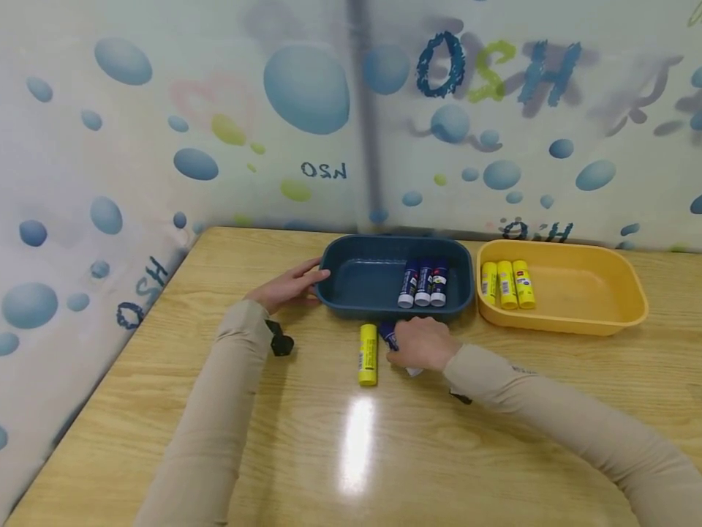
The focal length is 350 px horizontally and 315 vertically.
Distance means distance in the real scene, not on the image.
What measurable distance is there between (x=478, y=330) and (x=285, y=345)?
0.29 metres

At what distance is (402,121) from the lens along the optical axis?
1.686 ft

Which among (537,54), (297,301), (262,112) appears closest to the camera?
(537,54)

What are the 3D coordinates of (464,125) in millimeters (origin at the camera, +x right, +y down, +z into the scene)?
(168, -228, 499)

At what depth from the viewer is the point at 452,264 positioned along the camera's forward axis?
604mm

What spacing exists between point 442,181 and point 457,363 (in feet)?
1.17

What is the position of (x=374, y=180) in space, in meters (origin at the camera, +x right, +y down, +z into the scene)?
(0.041, -0.159, 0.595)

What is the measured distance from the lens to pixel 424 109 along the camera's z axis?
1.621 ft

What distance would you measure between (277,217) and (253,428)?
420 millimetres

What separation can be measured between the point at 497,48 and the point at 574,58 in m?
0.09

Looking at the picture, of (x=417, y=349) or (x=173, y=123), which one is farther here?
(x=173, y=123)

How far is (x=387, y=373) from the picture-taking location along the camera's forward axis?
0.50 m

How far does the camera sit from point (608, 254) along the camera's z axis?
56.0 centimetres

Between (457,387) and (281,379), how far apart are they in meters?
0.27

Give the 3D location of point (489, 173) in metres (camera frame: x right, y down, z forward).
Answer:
(0.229, -0.165, 0.551)

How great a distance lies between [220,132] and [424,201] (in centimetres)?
35.6

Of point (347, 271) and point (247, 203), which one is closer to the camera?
point (347, 271)

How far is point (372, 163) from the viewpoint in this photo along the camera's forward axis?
566 mm

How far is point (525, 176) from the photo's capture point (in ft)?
1.77

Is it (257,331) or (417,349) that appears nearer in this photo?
(417,349)

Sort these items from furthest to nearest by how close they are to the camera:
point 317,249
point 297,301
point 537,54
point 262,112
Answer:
point 317,249
point 297,301
point 262,112
point 537,54

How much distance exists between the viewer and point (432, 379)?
48.6cm

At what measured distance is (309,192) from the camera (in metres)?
0.65
